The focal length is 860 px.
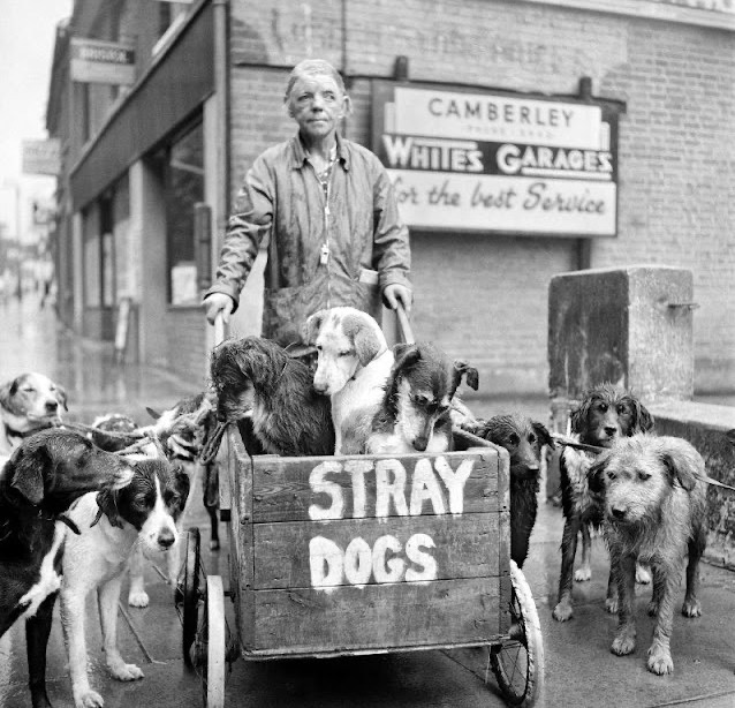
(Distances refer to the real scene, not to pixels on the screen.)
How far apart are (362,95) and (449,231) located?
1.89m

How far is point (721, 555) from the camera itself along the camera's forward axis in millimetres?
5145

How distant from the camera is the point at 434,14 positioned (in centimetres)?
1024

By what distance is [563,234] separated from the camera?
10.9 m

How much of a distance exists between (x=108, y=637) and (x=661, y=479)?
249 cm

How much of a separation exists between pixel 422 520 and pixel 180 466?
1.69m

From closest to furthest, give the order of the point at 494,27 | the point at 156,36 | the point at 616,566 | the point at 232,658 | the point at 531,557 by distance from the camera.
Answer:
the point at 232,658
the point at 616,566
the point at 531,557
the point at 494,27
the point at 156,36

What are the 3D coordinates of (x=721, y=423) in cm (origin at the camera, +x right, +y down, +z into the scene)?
(215, 42, 524)

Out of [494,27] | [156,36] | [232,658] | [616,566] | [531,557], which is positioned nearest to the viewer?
[232,658]

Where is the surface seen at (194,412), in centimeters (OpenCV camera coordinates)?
(-93, 31, 463)

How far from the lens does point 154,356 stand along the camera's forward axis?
1550 centimetres

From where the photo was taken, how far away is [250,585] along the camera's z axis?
3.03 m

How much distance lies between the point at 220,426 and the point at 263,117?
21.4 feet

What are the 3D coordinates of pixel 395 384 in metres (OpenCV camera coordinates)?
(0.11, 0.12, 3.30)

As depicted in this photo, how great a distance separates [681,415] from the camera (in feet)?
18.4

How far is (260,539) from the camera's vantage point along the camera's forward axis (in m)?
3.04

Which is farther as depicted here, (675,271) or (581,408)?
(675,271)

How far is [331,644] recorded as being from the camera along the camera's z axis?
308 centimetres

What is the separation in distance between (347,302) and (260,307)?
0.56 meters

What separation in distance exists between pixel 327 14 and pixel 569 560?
7.34 metres

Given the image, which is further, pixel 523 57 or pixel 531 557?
pixel 523 57

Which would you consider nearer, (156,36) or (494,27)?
(494,27)

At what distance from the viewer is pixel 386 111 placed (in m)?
9.82
